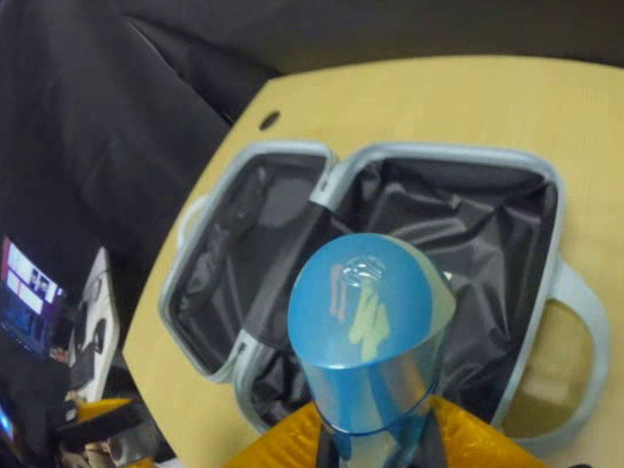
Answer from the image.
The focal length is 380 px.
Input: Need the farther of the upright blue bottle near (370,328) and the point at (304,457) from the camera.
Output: It's the point at (304,457).
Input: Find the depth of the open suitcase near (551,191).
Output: That's 26.6 cm.
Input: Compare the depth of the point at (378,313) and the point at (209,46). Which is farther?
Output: The point at (209,46) is more distant.
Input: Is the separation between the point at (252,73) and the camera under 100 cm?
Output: yes
